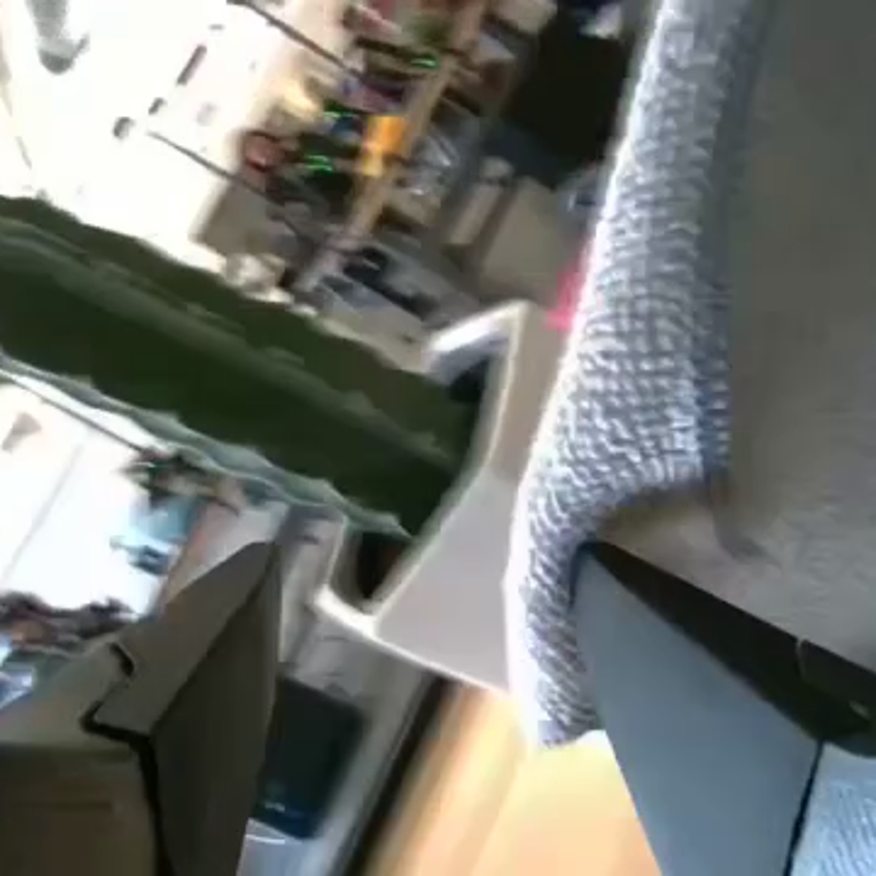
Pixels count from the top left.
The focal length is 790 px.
### how much do we shift the wrist sideways to center the fingers on the grey towel seen at (x=658, y=349)
Roughly is fine.
right 20 millimeters

### wrist view, how much up or down to line the jaws with the grey towel seen at (x=658, y=349)? Roughly is fine.
up 37 millimeters

### the depth at the grey towel seen at (x=658, y=349)? Roughly is fine.
around 83 millimeters

